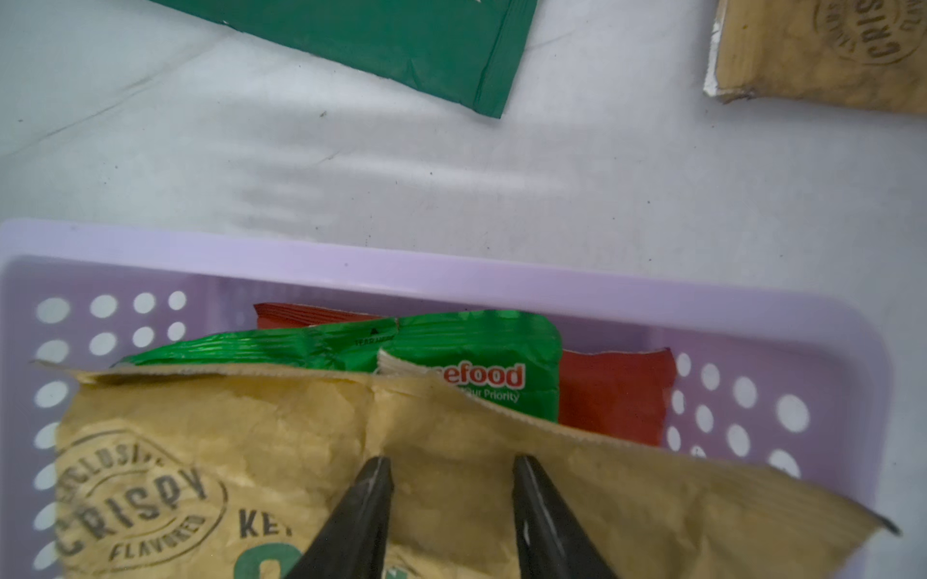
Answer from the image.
Query: How far from the tips of my gripper is the green bag @ (476, 346)? In mm, please. Answer in JSON.
Result: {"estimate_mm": 38}
Query: How far from the tips of my gripper is the red bag @ (611, 396)? In mm, please. Answer in JSON.
Result: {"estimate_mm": 79}
